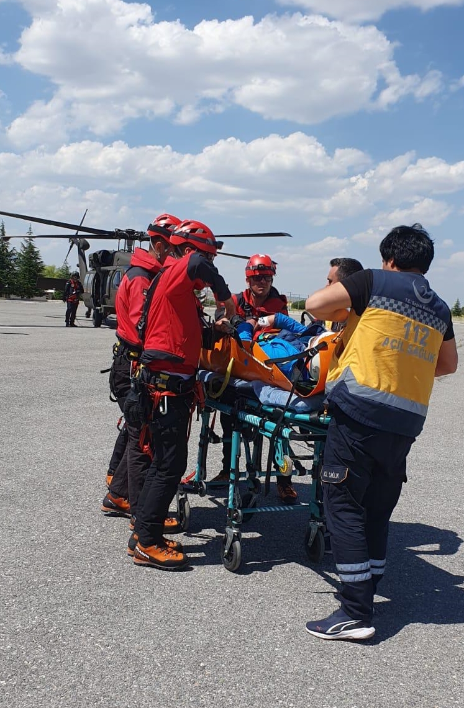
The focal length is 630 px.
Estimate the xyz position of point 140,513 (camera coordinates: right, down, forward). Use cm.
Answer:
(-59, 102, 404)

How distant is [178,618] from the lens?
10.6 feet

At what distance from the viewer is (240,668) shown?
280cm

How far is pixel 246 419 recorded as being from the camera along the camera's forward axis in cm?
411

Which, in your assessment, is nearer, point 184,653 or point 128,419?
point 184,653

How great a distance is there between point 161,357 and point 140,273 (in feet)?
2.83

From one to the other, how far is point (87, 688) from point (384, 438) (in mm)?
1773

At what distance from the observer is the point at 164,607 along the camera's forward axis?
3375mm

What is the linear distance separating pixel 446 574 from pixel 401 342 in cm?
184

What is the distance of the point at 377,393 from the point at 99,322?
73.1ft

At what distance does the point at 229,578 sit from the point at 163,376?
4.27 feet

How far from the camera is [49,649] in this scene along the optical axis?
2879 mm

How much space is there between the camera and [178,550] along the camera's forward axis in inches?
159

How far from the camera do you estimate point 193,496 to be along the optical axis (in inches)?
214

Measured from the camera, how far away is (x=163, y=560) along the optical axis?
3.88 metres

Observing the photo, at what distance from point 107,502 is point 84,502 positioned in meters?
0.26

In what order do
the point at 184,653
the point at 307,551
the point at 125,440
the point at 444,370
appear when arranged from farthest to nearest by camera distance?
the point at 125,440 → the point at 307,551 → the point at 444,370 → the point at 184,653

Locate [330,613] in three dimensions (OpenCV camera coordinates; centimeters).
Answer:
(54, 142, 344)

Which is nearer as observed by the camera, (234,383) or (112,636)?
(112,636)

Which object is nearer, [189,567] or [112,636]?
[112,636]

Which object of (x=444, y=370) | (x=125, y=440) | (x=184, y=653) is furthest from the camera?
(x=125, y=440)

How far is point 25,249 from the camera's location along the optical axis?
60.9 metres

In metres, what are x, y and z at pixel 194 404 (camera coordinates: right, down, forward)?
(-0.25, 0.33, 4.14)
